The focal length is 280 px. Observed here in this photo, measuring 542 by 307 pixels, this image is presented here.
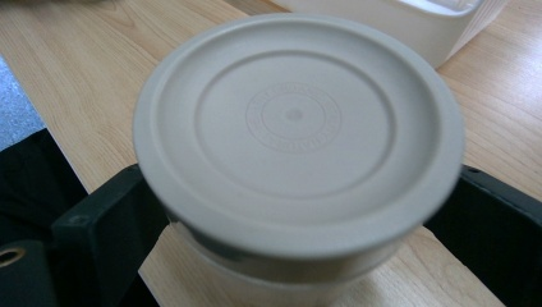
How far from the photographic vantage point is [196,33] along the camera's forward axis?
9.46 inches

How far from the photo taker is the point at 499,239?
2.65 inches

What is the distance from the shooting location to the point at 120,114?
7.27 inches

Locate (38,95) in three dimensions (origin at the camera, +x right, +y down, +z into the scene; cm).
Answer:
(-16.7, -4.2, 19.8)

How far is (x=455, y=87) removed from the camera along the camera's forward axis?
19.7 cm

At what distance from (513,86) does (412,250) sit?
0.157 meters

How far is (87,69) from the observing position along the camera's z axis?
213mm

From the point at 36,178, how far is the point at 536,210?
0.331m

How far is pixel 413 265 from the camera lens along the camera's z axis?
0.127m

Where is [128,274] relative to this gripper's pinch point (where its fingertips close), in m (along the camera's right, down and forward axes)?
(-0.045, 0.024, -0.043)

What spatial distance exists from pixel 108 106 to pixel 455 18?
223 millimetres

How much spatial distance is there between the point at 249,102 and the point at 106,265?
2.09 inches

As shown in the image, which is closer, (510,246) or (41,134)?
(510,246)

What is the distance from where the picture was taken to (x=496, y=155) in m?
0.163

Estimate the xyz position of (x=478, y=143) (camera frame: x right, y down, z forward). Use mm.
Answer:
(127, -6, 168)

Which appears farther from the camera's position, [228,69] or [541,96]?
[541,96]

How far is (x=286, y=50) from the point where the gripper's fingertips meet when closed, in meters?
0.046

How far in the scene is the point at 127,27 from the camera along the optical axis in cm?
24.8

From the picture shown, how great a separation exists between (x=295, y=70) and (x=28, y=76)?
9.12 inches

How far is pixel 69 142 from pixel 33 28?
0.156m

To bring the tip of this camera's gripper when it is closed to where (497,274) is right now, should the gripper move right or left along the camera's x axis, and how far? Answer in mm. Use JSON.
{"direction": "right", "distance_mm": 48}

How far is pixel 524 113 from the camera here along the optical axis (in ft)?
0.598

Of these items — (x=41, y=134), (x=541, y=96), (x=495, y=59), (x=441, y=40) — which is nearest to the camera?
(x=441, y=40)

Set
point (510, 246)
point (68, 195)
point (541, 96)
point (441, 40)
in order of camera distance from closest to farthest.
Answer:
point (510, 246), point (441, 40), point (541, 96), point (68, 195)

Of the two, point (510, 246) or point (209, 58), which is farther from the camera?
point (209, 58)

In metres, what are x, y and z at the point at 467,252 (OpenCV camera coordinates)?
(0.054, 0.027, 0.076)

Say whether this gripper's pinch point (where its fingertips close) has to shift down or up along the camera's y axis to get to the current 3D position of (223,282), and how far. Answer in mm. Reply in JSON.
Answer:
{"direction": "down", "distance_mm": 51}
